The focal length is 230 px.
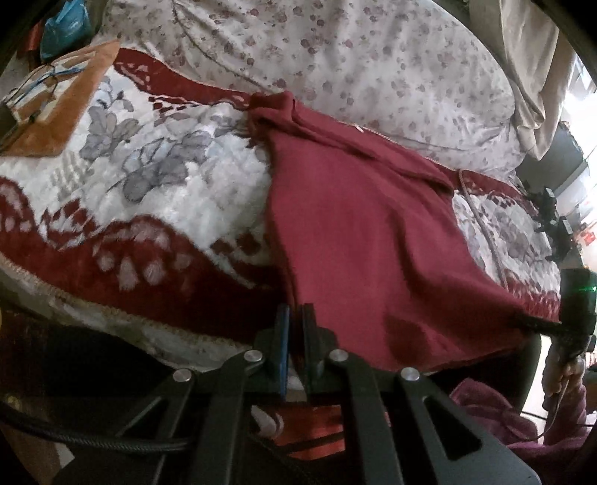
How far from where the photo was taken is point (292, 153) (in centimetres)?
27.3

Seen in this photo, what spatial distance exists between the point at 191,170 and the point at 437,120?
674 millimetres

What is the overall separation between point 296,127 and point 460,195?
0.52 meters

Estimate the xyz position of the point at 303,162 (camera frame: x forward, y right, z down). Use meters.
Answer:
(0.265, 0.009, -0.106)

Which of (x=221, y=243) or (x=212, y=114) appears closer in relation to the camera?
(x=221, y=243)

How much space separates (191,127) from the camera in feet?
0.94

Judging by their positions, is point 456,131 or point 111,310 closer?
point 111,310

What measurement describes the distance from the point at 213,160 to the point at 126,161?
125 mm

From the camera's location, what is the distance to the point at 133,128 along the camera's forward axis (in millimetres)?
270

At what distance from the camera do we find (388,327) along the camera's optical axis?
18.5cm

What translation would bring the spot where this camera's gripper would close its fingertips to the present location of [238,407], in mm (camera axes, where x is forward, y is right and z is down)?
(-79, -16, 9)

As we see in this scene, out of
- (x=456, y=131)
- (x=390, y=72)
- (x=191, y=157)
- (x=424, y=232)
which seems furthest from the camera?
(x=456, y=131)

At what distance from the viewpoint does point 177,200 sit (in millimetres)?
203

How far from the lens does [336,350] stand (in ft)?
0.25

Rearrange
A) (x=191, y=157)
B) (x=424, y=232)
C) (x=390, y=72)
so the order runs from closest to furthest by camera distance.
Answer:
(x=191, y=157)
(x=424, y=232)
(x=390, y=72)

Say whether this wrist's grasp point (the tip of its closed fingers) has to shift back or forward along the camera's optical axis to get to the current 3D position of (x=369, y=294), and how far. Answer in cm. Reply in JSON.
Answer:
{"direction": "forward", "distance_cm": 6.5}

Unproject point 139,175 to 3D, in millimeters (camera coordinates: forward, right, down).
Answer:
(213, -183, -88)

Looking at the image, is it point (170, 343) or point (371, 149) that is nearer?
point (170, 343)

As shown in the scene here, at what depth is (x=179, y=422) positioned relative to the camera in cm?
4.5

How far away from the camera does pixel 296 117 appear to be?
30.8 centimetres

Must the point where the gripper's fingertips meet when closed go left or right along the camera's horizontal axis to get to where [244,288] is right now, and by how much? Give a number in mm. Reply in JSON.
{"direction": "left", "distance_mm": 45}

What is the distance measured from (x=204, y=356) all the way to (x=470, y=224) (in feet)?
1.78

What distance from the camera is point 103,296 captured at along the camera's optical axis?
0.16m

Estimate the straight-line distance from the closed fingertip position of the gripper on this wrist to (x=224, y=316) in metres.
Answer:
0.09

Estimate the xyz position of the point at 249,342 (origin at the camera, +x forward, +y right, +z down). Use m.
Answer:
(0.191, -0.041, 0.082)

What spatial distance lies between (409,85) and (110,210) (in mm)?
715

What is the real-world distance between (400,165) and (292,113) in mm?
214
